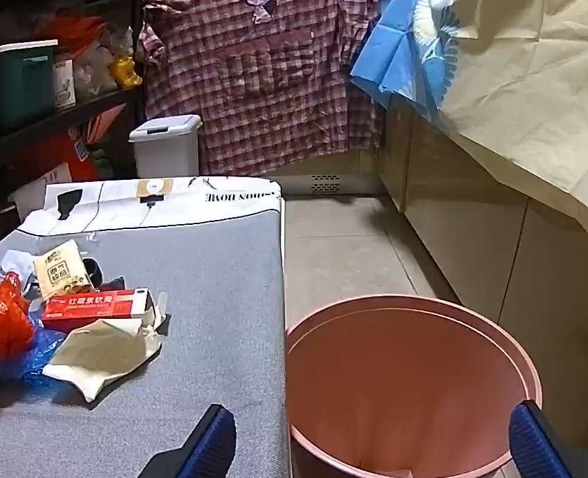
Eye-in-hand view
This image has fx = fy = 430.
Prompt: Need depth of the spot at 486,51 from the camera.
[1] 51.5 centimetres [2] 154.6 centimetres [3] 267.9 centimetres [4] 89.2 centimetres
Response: [1]

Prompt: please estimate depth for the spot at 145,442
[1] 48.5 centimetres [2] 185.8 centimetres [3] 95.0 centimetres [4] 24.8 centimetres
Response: [4]

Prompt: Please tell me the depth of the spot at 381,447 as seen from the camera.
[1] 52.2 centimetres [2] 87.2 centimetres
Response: [1]

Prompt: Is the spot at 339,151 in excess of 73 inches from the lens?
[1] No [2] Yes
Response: [1]

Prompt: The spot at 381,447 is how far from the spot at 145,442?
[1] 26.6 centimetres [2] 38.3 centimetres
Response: [2]

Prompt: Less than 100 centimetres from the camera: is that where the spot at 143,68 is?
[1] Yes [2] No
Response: [2]

